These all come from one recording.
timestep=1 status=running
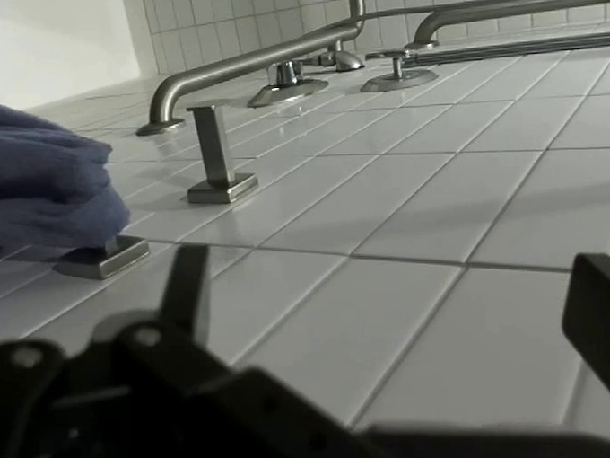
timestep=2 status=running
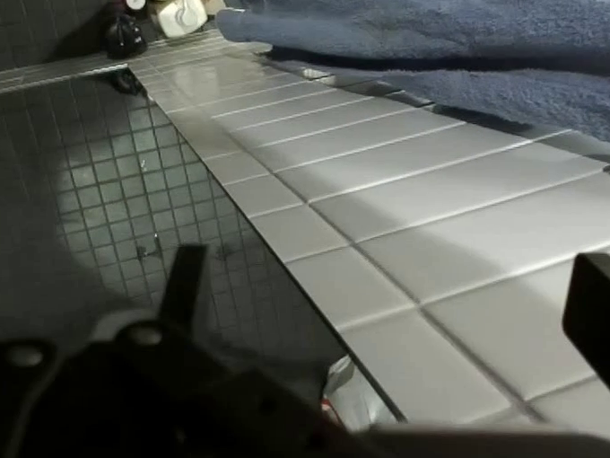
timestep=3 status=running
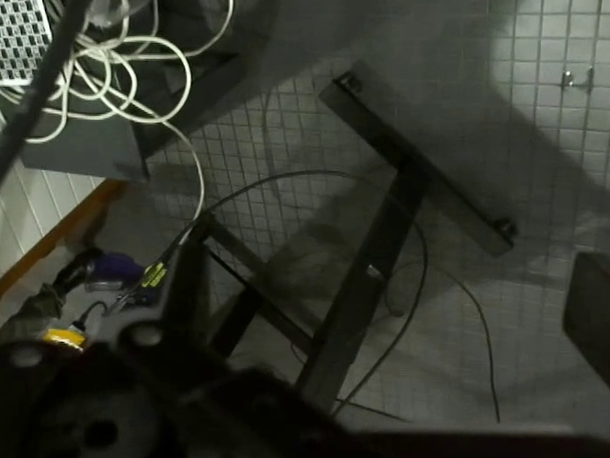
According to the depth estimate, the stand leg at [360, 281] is one hundred twenty-two centimetres from the camera.
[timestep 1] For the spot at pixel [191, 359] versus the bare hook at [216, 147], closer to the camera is the spot at pixel [191, 359].
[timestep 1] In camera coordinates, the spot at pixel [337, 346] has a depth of thirty-one centimetres.
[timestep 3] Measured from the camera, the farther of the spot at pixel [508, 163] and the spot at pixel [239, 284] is the spot at pixel [239, 284].
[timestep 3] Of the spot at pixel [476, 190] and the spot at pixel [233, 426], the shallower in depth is the spot at pixel [233, 426].
